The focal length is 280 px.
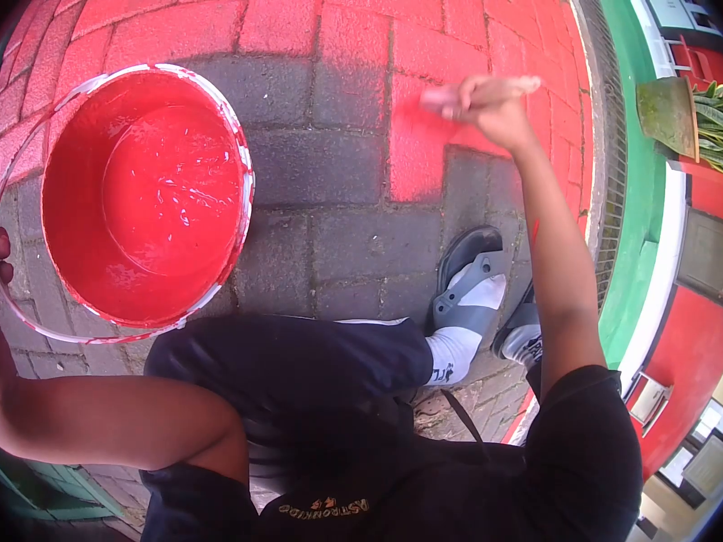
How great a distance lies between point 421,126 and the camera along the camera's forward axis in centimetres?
36.3

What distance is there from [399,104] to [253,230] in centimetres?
26.7

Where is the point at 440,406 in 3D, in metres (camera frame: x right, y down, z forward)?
(0.201, 0.346, 0.632)

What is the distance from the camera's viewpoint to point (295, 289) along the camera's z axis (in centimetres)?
37.9

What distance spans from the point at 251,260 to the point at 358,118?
236 mm

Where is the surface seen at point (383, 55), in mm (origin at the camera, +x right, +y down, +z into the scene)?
(31, -311, 312)

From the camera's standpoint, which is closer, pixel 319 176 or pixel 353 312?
pixel 319 176

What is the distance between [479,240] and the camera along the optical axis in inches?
17.03

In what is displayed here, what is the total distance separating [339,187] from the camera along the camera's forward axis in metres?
0.354

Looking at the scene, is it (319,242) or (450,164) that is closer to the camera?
(319,242)

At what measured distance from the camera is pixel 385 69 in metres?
0.320

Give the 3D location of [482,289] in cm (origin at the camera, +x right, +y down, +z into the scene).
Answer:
(19.7, 3.1, 42.1)

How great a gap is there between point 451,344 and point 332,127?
0.352 meters

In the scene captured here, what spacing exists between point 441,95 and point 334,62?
5.86 inches

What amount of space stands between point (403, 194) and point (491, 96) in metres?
0.192

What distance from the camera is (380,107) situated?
0.336 meters

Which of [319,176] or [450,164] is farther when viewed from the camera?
[450,164]

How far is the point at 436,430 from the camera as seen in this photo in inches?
25.96

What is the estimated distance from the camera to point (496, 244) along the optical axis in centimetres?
43.3

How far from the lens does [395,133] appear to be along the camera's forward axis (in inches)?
14.09

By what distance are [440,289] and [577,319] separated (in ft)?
0.794
